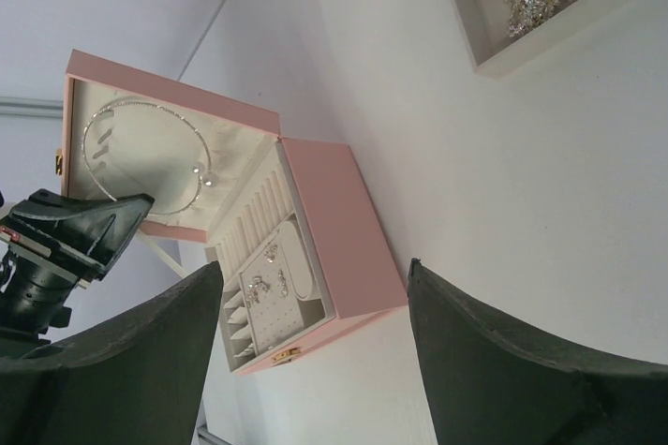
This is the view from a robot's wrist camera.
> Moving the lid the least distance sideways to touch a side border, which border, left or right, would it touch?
left
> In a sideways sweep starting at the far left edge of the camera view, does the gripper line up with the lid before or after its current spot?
before
